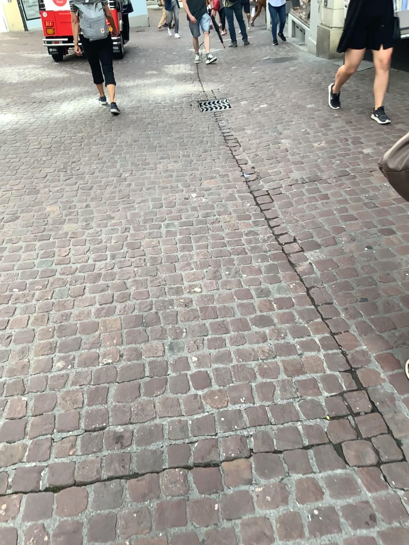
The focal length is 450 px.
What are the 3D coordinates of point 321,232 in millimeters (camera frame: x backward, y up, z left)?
(-2789, 214, -730)

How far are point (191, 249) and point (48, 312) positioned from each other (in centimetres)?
91

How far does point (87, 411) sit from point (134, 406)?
182mm

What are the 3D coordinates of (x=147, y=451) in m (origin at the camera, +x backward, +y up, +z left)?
(-1.60, -0.66, 0.20)

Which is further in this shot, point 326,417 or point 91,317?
point 91,317

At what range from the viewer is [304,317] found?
218 centimetres

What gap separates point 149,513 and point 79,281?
1.40 meters

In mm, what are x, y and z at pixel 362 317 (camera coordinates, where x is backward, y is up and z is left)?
(-2125, -238, -747)

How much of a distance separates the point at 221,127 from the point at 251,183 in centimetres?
152

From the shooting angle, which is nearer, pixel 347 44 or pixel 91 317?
pixel 91 317

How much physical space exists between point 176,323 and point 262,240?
35.2 inches

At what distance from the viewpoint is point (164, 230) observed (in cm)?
297

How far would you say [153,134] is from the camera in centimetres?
472

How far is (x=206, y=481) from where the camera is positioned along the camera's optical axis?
4.90 ft

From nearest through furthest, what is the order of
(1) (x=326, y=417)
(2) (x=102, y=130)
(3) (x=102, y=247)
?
1. (1) (x=326, y=417)
2. (3) (x=102, y=247)
3. (2) (x=102, y=130)

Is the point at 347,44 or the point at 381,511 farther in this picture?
the point at 347,44

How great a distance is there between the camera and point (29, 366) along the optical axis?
1.98m

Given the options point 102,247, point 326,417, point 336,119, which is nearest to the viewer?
point 326,417

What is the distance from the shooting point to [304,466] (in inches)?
60.0

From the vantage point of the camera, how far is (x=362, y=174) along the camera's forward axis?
3381mm

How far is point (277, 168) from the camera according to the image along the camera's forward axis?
3.67m

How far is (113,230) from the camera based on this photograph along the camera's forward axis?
3.00 meters

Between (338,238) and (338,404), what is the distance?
1.23m
